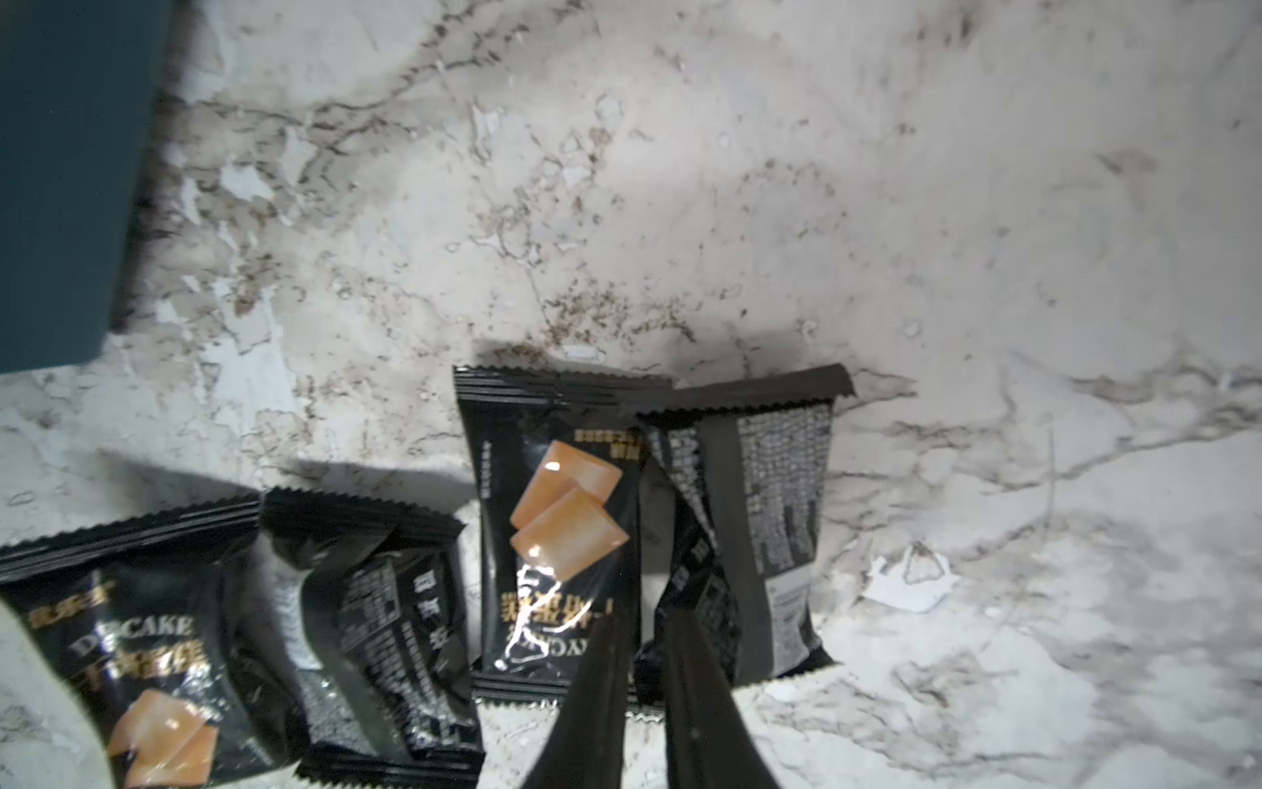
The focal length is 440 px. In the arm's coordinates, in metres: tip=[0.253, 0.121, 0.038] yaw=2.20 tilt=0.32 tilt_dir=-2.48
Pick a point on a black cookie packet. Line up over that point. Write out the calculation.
Black cookie packet: at (357, 596)
Where the gripper would land: (637, 601)
Gap right in the picture ≈ -0.067 m
Gap up in the picture ≈ 0.005 m
Picture right, in the arm's axes = (cos(yaw), sin(yaw)) = (cos(2.20), sin(2.20)) = (-0.589, 0.808)
Picture up, in the arm's axes = (-sin(yaw), cos(yaw)) = (-0.808, -0.589)
Move = gap right × picture right + gap up × picture up = -0.067 × (-0.589, 0.808) + 0.005 × (-0.808, -0.589) = (0.035, -0.057) m
Target = tip + move = (0.253, 0.121) + (0.035, -0.057) = (0.288, 0.064) m
Distance to move = √(0.035² + (-0.057)²) = 0.067 m
Lined up before the move (within 0.02 m)? 0.067 ≥ 0.02, so no
